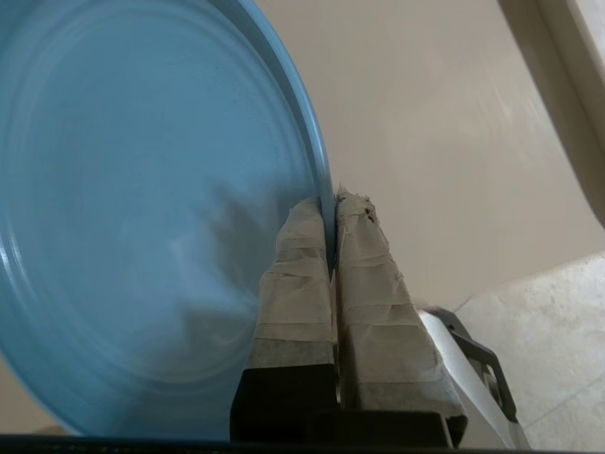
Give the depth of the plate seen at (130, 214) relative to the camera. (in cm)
18.6cm
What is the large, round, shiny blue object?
Plate
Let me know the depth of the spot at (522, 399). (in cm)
102.0cm
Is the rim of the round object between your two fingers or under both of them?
Between
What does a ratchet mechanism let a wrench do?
It lets the wrench turn a fastener in one direction while swinging back freely in the other.
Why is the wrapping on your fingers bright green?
It's beige, not green.
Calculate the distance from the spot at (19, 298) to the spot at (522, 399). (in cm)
114.9cm
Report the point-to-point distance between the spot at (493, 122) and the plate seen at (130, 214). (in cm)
16.2cm
